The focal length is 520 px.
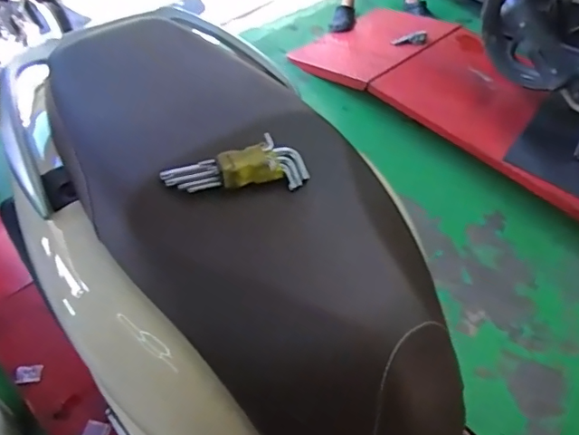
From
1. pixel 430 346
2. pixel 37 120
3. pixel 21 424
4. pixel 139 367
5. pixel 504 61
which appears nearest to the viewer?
pixel 430 346

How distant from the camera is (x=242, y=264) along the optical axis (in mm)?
660

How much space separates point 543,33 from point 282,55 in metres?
1.094

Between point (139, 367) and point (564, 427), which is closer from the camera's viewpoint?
point (139, 367)

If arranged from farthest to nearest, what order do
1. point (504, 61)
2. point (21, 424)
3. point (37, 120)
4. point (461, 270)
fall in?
point (504, 61), point (461, 270), point (21, 424), point (37, 120)

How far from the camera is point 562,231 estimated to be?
2.028 meters

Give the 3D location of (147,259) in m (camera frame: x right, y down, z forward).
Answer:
(-0.173, 0.051, 0.631)

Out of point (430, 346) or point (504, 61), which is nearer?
point (430, 346)

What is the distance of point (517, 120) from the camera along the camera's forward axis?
7.611ft

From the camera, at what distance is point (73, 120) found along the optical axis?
2.360 ft

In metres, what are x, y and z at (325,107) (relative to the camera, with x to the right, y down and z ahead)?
(0.162, -0.502, 2.376)

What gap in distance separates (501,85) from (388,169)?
641 mm

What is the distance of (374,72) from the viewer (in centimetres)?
237.1

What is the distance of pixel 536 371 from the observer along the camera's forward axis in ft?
5.019

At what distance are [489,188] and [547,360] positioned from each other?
0.793m

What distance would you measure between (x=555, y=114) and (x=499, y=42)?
368 mm

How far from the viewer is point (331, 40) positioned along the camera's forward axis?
2756 mm

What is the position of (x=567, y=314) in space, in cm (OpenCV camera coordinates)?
(87.4, 30.6, 165.3)

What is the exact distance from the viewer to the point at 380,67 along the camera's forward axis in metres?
2.382

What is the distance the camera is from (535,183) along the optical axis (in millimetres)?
1807

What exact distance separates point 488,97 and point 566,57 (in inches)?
23.08

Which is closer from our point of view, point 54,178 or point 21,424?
point 54,178

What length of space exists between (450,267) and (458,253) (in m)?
0.078
